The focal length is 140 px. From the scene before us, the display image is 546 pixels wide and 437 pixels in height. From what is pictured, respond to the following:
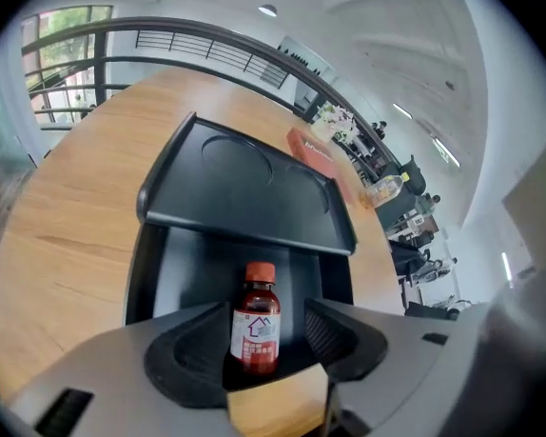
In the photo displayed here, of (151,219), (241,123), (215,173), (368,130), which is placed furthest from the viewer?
(368,130)

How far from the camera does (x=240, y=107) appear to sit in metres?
0.38

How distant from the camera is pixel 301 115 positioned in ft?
2.56

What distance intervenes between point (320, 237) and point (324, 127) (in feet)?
2.03

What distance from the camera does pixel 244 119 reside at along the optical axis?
1.164 feet

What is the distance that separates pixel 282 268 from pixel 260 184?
0.12m

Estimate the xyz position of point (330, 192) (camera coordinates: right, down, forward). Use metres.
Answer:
(0.094, -0.043, 0.227)

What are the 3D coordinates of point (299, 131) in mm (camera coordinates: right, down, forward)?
(83, -269, 409)

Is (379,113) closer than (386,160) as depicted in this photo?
No

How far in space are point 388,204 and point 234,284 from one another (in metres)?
1.20

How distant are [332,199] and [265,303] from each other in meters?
0.18

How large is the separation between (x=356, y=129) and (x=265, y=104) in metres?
0.44

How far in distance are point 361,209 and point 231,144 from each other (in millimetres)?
532

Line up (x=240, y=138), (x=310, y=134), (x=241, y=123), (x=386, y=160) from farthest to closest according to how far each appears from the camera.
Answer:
(x=386, y=160) > (x=310, y=134) > (x=241, y=123) > (x=240, y=138)

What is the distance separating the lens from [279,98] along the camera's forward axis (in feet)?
2.37

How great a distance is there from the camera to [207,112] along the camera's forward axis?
0.29 metres

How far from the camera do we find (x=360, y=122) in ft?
2.62

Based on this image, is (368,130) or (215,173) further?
(368,130)

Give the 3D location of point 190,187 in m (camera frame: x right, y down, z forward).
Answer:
(-0.067, -0.027, 0.106)

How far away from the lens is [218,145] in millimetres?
143

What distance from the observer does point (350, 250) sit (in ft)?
0.60

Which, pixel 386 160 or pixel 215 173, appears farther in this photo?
pixel 386 160

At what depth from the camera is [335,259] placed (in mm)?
208
